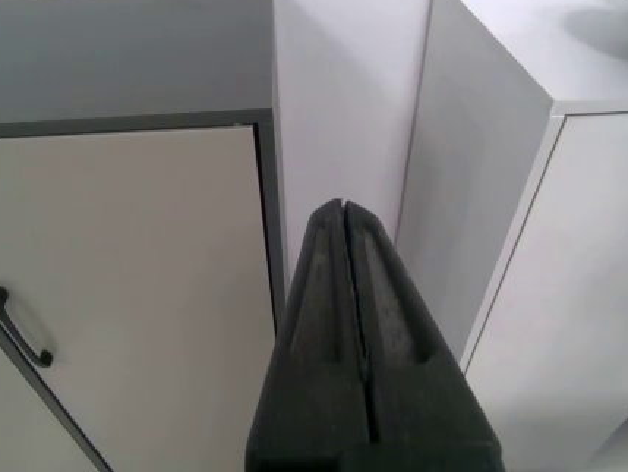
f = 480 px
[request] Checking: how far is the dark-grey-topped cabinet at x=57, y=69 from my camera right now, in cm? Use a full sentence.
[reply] From the lens, the dark-grey-topped cabinet at x=57, y=69 is about 35.3 centimeters away.
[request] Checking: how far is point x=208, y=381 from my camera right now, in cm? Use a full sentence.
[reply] From the lens, point x=208, y=381 is about 52.2 centimeters away.
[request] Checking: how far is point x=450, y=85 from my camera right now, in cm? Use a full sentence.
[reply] From the lens, point x=450, y=85 is about 51.7 centimeters away.
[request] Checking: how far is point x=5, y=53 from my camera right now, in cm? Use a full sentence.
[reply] From the lens, point x=5, y=53 is about 37.6 centimeters away.
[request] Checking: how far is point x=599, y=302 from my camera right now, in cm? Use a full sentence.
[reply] From the lens, point x=599, y=302 is about 47.7 centimeters away.
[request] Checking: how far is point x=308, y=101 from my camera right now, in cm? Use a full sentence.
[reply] From the lens, point x=308, y=101 is about 63.6 centimeters away.
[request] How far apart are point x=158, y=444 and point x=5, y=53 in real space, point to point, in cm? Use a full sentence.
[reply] The actual distance between point x=158, y=444 and point x=5, y=53 is close to 49.1 centimeters.
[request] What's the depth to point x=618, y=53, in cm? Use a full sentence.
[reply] Point x=618, y=53 lies at roughly 36.8 centimeters from the camera.
